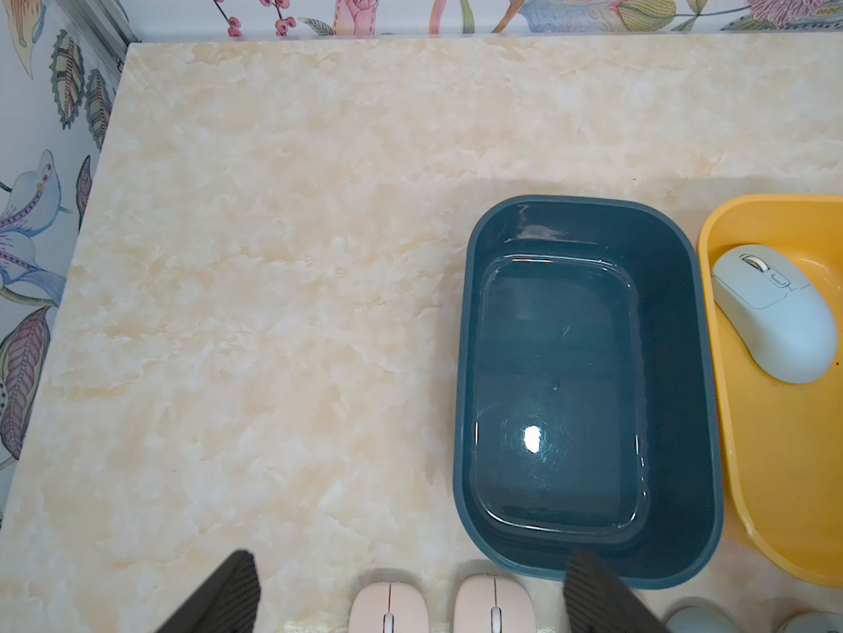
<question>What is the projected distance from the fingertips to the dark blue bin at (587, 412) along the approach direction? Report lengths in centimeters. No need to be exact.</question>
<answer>21</answer>
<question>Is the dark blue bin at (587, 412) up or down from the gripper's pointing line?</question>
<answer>down</answer>
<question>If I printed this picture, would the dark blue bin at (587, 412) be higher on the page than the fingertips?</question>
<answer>yes</answer>
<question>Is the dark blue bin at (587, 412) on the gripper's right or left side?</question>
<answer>right</answer>
